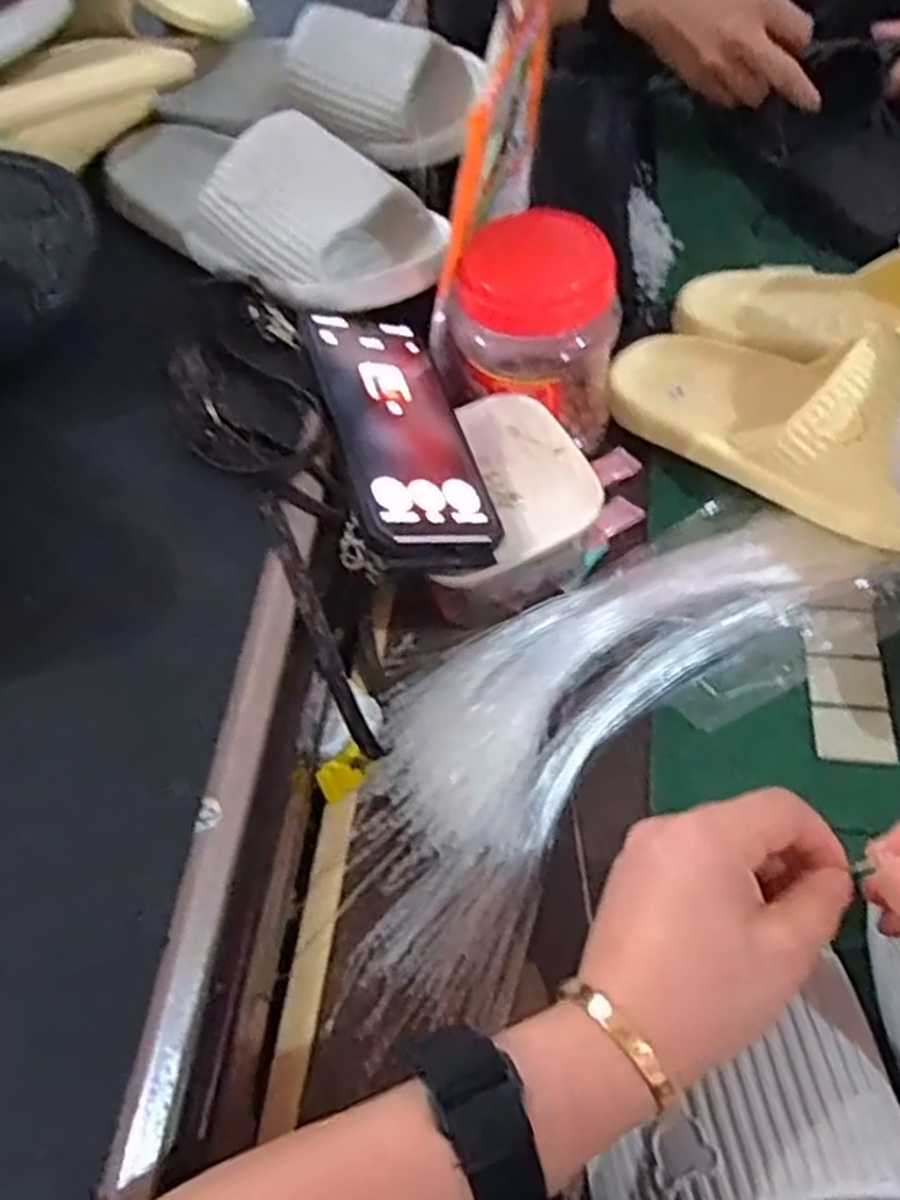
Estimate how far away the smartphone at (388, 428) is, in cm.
46.7
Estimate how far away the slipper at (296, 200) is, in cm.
51.9
